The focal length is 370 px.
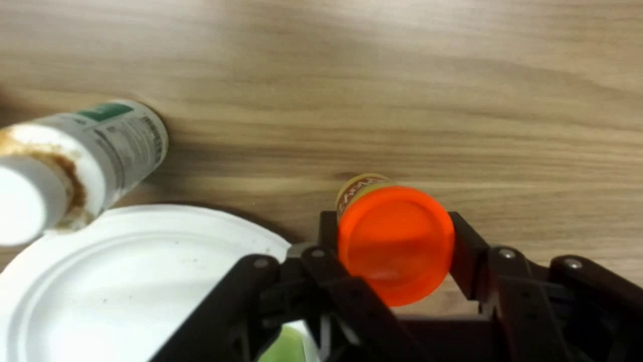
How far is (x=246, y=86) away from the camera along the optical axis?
0.195m

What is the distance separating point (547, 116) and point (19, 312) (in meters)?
0.319

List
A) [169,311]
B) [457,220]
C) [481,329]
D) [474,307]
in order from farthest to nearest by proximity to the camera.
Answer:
[474,307] → [169,311] → [457,220] → [481,329]

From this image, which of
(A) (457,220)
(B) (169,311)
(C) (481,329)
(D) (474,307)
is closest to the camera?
(C) (481,329)

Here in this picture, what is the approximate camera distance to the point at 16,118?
0.191m

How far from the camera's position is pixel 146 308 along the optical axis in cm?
23.3

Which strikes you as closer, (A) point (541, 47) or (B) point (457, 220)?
(B) point (457, 220)

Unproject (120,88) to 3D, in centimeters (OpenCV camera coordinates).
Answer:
(-10.5, -4.9, 19.0)

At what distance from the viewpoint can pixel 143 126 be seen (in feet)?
0.569

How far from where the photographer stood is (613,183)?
23.4 centimetres

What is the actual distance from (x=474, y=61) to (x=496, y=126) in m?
0.040

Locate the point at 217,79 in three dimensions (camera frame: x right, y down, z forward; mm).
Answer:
(-56, -54, 193)

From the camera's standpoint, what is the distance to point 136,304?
231 mm

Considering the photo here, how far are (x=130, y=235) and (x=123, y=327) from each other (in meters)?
0.077

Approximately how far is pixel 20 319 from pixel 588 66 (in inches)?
13.71

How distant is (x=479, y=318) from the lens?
9.7cm

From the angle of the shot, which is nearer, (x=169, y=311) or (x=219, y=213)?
(x=219, y=213)

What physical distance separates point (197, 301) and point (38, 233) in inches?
5.35

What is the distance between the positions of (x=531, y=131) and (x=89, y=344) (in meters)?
0.304

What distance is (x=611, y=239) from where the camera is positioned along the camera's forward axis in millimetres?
249

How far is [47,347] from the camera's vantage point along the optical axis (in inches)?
8.64

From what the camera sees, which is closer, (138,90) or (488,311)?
(488,311)

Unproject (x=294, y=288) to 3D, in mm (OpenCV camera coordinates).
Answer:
(-9, 33, 115)
